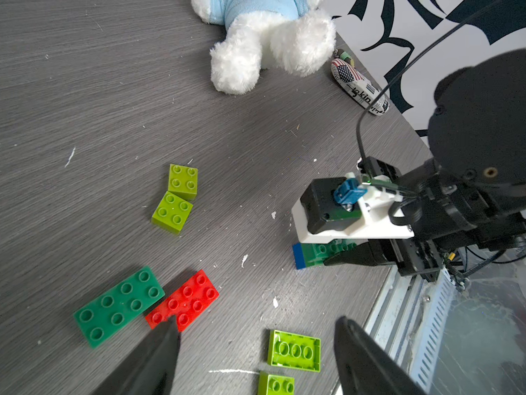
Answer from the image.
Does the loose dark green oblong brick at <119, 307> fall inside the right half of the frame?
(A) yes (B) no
B
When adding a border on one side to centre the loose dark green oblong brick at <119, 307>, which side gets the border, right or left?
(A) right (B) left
B
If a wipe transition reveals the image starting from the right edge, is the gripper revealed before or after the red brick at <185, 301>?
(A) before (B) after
A
